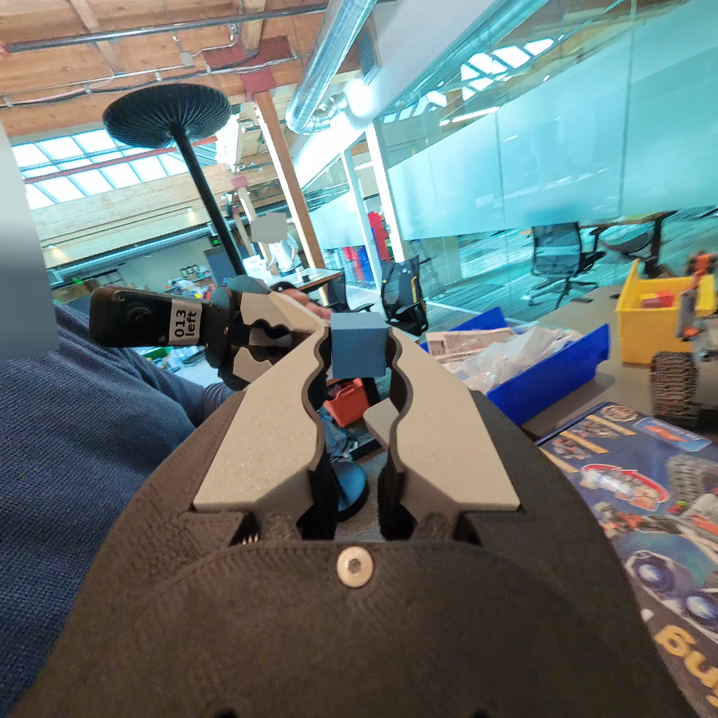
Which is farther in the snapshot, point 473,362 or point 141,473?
point 473,362

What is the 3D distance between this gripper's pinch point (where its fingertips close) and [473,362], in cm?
33.6

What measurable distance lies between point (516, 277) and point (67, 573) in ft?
15.685

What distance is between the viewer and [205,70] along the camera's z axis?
2.979 meters

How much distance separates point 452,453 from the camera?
7.4 centimetres

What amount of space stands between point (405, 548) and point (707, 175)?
8.491 feet

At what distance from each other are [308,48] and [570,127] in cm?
299.9

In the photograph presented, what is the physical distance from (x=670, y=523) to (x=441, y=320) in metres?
3.632

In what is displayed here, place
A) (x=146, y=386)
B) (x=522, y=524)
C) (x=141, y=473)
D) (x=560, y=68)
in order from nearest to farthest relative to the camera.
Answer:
1. (x=522, y=524)
2. (x=141, y=473)
3. (x=146, y=386)
4. (x=560, y=68)

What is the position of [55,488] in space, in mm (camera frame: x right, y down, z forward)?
(-185, 79, 184)

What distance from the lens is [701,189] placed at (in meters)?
1.625

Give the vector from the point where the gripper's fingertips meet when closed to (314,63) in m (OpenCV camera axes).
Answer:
(-0.399, -2.623, 2.535)

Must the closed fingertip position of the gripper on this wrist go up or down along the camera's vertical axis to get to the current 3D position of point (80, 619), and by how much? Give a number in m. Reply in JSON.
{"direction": "down", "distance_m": 0.055}

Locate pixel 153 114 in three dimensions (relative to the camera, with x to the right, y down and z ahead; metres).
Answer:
(-0.640, -0.761, 0.938)

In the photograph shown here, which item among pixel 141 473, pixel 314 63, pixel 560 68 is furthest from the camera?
pixel 314 63

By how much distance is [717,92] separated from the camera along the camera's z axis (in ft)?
4.748

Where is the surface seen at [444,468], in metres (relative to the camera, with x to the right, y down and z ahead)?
(0.020, 0.025, 0.070)

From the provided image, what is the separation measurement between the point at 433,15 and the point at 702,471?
12.178 feet

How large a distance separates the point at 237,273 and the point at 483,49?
8.902ft

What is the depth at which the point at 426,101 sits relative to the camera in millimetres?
3007

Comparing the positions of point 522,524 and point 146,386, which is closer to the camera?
point 522,524

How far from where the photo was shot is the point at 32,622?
0.147m

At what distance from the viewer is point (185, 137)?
1.061 metres

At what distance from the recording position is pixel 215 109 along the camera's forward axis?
1020 millimetres

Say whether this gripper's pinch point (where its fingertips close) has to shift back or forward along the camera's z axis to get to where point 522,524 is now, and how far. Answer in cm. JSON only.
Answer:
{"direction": "back", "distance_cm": 9.3}

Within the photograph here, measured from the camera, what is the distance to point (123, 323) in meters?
0.220

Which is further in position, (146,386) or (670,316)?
(670,316)
